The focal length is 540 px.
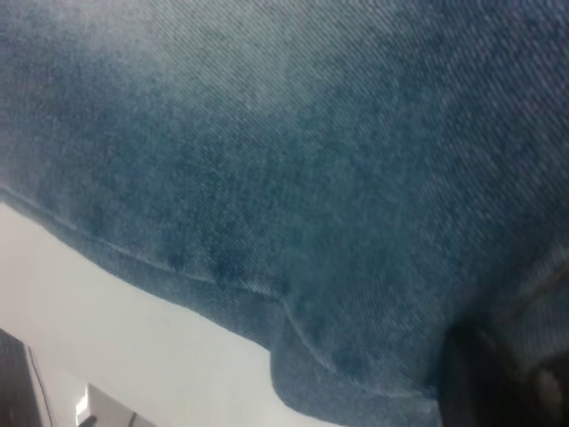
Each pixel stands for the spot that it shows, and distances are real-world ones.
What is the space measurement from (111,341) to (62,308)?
0.103ft

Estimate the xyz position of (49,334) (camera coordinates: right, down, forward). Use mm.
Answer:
(-106, 53, 251)

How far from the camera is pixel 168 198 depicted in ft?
0.479

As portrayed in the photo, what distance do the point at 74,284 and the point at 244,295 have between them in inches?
4.45

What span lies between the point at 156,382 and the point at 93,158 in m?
0.101

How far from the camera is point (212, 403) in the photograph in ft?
0.649

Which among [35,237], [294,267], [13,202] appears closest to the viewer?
[294,267]

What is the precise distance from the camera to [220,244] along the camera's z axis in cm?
14.1

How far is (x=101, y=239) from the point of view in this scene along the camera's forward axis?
162mm

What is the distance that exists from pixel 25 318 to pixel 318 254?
7.46 inches

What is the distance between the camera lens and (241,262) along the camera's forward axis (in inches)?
5.53

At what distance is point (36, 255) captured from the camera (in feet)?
0.781

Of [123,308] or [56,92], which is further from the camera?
[123,308]

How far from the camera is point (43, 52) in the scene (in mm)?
157

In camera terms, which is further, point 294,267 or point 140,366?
point 140,366

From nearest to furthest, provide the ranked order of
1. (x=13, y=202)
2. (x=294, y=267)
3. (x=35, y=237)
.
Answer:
(x=294, y=267) < (x=13, y=202) < (x=35, y=237)

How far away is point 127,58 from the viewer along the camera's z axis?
139 millimetres

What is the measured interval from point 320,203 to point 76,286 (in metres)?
0.143

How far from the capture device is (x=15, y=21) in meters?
0.159

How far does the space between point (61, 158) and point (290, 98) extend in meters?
0.080

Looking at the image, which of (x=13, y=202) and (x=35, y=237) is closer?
(x=13, y=202)

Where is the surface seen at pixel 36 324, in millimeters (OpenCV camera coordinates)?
(-114, 50, 256)

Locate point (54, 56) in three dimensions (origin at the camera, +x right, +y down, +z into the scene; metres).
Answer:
(-0.064, -0.046, 0.155)
